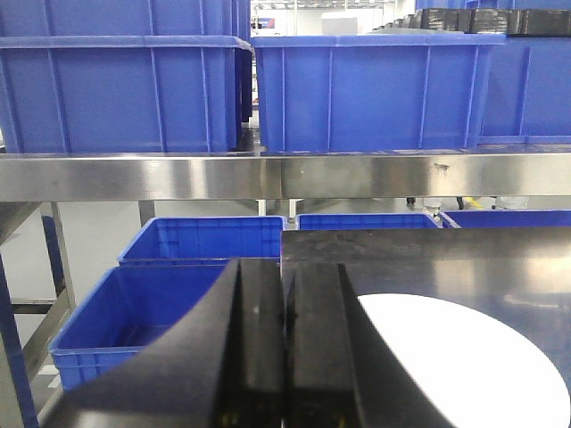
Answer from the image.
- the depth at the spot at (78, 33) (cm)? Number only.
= 59.4
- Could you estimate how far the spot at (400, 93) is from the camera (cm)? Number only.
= 64.1
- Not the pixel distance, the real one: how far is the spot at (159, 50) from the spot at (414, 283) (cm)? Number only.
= 43.3
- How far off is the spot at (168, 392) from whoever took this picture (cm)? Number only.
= 6.0
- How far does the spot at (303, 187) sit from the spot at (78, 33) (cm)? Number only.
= 36.6
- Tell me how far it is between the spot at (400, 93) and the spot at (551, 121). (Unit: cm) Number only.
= 30.4
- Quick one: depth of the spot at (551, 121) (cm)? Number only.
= 74.5
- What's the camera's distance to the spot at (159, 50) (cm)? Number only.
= 58.8
